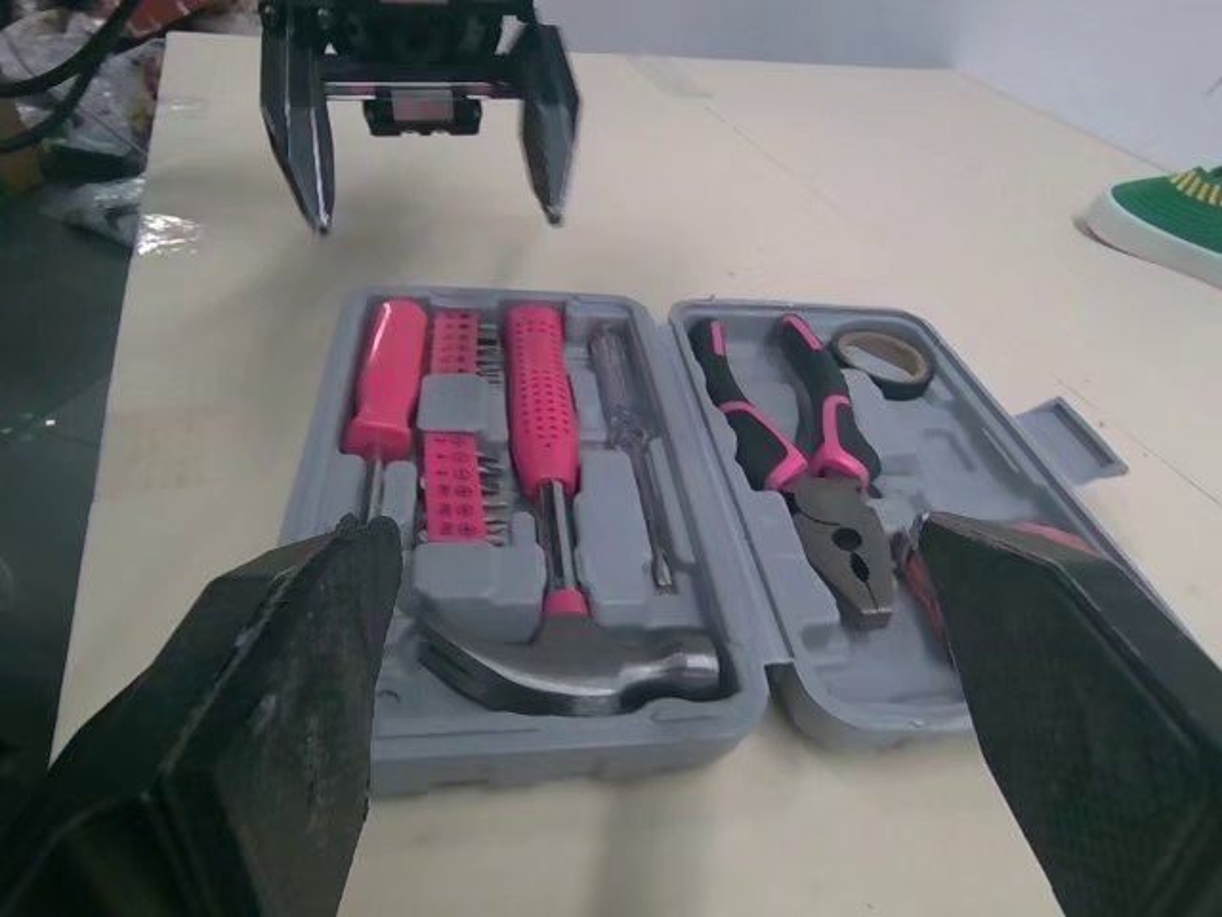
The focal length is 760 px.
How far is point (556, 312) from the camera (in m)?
0.31
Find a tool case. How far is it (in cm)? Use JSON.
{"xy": [881, 688], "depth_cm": 19.9}
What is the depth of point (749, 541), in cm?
22.6
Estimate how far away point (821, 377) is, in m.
0.29
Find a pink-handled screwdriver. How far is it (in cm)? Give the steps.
Position in the image: (388, 383)
Edges: (355, 402), (413, 414)
Span in the image = √((413 - 355)² + (414 - 402)²) = 59 px
Physical span ≈ 2.0 cm
Distance from the camera = focal length × physical span / span in the image = 760 × 2.0 / 59 = 25.8 cm
